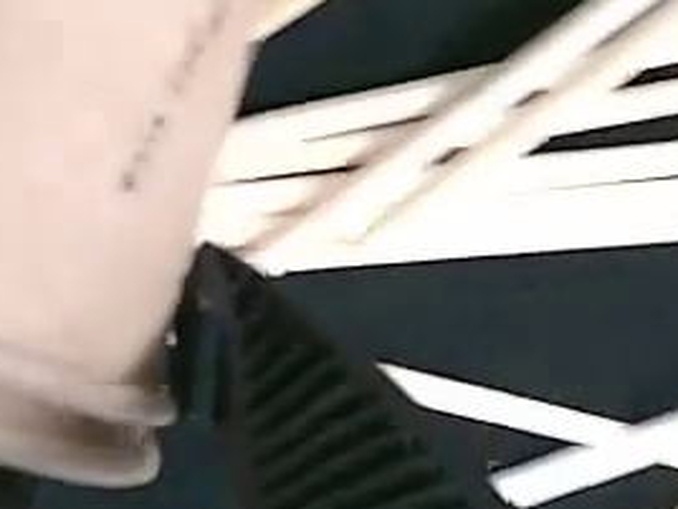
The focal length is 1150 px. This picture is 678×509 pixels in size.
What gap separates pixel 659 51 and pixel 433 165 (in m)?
0.04

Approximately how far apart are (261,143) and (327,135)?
11 mm

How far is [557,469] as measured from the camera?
22.9cm

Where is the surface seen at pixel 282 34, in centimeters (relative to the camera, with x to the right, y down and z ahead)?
(-0.8, -3.3, 17.4)

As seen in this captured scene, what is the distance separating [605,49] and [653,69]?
1.0cm

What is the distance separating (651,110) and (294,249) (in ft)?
0.20

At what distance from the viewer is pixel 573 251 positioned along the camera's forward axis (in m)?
0.20

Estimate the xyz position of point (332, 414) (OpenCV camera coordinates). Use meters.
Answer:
(-0.001, 0.014, 0.109)

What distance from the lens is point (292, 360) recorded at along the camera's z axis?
4.54 inches

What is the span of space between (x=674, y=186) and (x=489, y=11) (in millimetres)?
47

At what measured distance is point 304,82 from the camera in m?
0.18

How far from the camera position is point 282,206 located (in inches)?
7.38

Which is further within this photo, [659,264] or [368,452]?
[659,264]

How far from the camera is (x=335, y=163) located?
0.19m

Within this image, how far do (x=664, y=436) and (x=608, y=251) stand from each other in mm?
44

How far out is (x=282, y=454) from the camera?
0.345ft

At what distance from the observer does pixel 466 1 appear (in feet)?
0.58

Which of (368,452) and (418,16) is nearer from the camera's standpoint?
(368,452)

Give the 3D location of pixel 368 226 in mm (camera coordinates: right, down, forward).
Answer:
(5, -5, 192)

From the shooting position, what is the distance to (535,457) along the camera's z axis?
0.23 metres
